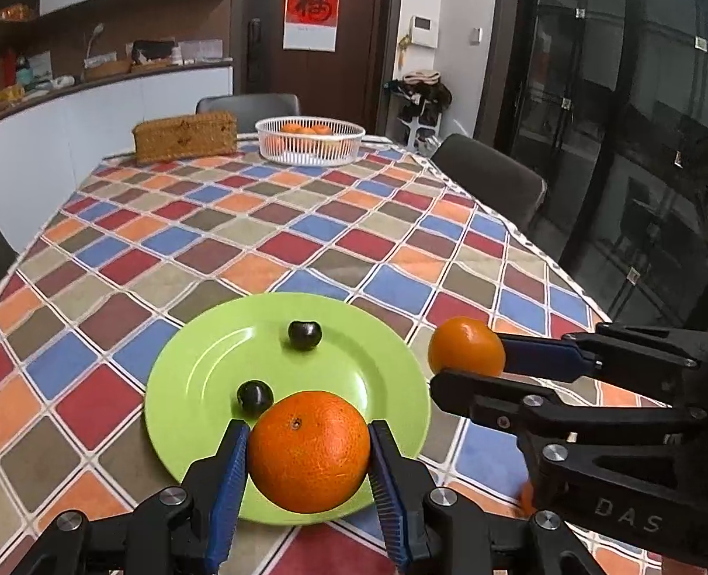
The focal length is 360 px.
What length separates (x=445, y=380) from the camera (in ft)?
0.434

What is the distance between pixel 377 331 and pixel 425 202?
0.419 meters

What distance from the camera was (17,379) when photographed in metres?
0.224

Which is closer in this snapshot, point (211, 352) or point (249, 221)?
point (211, 352)

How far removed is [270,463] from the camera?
9.0 cm

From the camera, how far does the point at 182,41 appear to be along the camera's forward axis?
1.456m

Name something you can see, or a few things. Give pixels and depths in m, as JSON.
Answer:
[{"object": "tablecloth", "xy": [252, 233], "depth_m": 0.482}, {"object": "white basket", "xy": [309, 141], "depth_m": 0.770}, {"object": "green plate", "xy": [207, 362], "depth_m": 0.276}]

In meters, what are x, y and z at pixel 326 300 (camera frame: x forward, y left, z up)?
(0.348, 0.026, -0.012)

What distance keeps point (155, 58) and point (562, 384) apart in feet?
6.979

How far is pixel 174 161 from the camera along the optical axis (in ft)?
2.464

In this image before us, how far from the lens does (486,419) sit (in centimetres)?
11.6

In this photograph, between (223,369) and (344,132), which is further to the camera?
(344,132)

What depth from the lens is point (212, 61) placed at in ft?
4.989

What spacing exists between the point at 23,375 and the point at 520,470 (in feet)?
1.526

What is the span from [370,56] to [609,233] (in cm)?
179.7

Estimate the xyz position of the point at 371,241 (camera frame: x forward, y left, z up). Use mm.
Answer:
(503, -25, 64)

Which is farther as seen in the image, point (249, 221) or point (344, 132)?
point (344, 132)

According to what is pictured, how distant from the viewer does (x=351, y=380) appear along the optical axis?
290 mm
